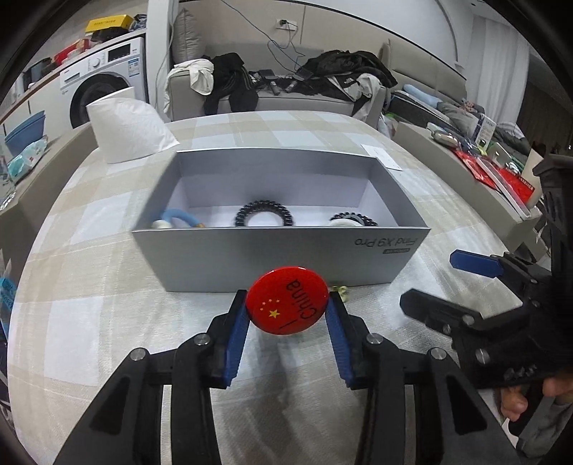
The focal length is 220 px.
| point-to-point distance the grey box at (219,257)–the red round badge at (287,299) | 45 millimetres |
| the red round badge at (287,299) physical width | 41 millimetres |
